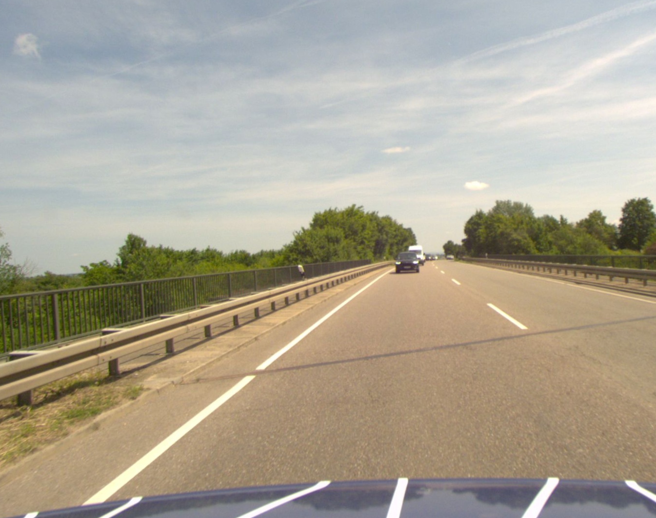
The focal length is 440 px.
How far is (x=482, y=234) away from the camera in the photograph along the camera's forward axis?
68.4 metres

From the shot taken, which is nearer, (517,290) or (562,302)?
(562,302)

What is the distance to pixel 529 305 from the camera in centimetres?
1340

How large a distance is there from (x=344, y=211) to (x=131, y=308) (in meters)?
52.8

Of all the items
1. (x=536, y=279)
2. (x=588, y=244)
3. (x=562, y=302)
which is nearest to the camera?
(x=562, y=302)

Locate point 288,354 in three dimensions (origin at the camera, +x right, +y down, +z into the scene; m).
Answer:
(-0.59, 1.63, 7.81)

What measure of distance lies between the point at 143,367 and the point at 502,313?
349 inches

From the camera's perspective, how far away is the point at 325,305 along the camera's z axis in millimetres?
14972

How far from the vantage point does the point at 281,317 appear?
12.1 meters

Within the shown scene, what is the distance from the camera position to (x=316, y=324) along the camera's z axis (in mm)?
11045

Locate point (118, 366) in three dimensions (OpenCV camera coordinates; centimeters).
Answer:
(-234, 125, 568)

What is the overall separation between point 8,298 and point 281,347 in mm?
39434

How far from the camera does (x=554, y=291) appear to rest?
57.1ft

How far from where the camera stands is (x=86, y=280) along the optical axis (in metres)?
48.6

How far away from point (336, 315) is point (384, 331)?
10.2ft

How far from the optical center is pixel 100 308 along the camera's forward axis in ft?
31.0

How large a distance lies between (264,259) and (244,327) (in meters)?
67.6

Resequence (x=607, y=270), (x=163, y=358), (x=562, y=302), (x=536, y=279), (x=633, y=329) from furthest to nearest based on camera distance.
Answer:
(x=536, y=279) → (x=607, y=270) → (x=562, y=302) → (x=633, y=329) → (x=163, y=358)

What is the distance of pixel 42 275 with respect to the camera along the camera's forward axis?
45.3 metres

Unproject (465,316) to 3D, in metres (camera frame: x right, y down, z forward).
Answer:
(3.83, 1.58, 11.73)

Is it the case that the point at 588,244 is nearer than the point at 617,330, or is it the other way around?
the point at 617,330

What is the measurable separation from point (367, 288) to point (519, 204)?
198 ft

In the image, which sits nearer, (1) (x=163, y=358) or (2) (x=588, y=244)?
(1) (x=163, y=358)
